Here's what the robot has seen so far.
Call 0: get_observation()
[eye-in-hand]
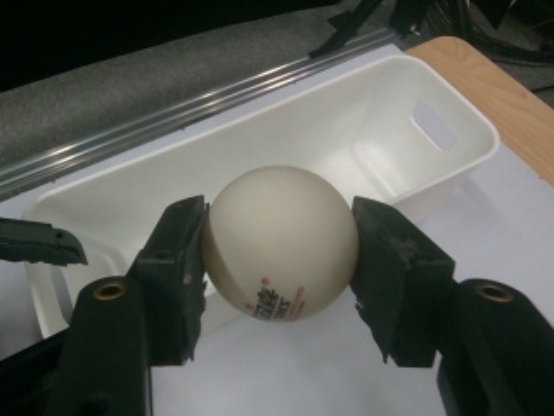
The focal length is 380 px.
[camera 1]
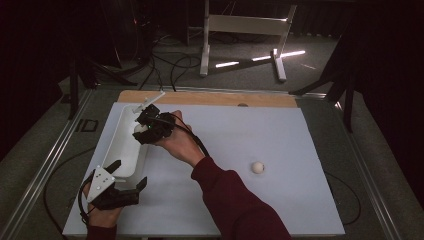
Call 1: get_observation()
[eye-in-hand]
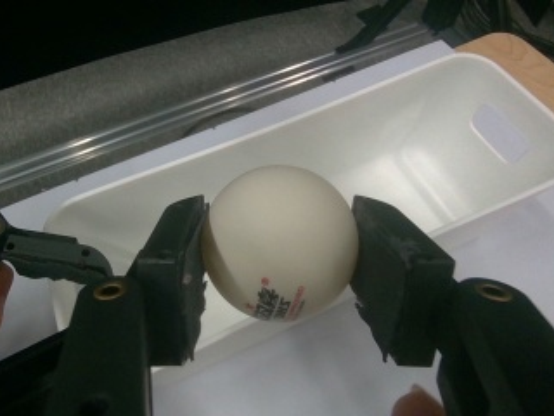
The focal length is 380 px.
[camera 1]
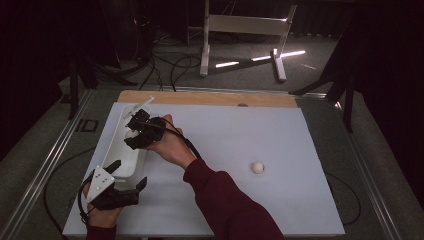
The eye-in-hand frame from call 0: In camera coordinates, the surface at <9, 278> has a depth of 27.3 cm.
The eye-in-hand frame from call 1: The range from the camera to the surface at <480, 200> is 28.0 cm.
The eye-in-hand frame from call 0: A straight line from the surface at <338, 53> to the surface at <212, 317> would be 129.8 cm long.
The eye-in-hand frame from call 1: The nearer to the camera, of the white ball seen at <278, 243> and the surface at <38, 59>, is the white ball seen at <278, 243>.
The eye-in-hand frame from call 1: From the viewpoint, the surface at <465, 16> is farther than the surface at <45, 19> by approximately 39.0 cm.
